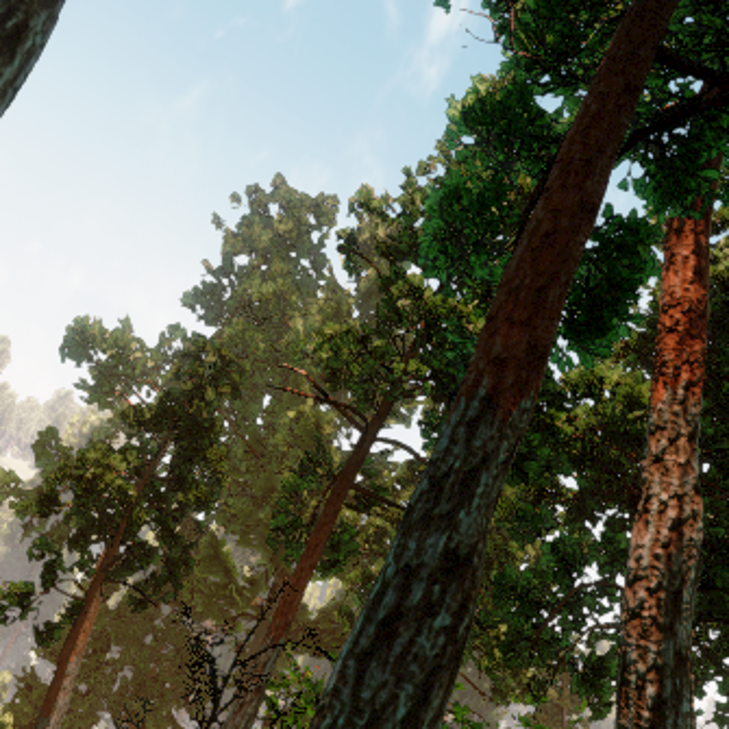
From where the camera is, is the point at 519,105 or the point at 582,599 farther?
the point at 582,599

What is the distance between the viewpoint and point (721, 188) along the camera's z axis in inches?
942

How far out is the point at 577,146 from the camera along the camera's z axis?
5.56 meters

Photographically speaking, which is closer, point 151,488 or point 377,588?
point 377,588

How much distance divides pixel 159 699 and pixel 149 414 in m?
30.6

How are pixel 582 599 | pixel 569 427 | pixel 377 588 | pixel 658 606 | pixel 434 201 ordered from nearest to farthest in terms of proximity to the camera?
pixel 377 588
pixel 434 201
pixel 658 606
pixel 569 427
pixel 582 599

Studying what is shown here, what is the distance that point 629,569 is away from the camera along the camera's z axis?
1133 cm

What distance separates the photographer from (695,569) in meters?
11.1

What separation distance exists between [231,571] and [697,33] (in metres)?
50.2

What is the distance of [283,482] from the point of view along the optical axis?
28966mm

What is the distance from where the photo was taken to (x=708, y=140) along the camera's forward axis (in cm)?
750

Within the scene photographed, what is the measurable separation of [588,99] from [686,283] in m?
8.50

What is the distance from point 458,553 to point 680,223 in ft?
41.3

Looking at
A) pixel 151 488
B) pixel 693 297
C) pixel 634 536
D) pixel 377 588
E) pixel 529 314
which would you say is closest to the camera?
pixel 377 588

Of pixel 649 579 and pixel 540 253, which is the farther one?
pixel 649 579

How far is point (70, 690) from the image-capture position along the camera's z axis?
1923 inches

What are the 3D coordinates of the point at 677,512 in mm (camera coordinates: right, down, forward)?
(4701, 2150, 11353)

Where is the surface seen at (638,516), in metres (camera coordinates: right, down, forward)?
(4.24, 2.29, 11.68)

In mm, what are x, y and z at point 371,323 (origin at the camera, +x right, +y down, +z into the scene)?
(408, -4660, 71535)

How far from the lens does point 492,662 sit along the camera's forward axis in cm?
3232

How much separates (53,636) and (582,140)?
2967cm

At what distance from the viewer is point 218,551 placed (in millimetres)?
53348

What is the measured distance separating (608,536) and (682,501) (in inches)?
621
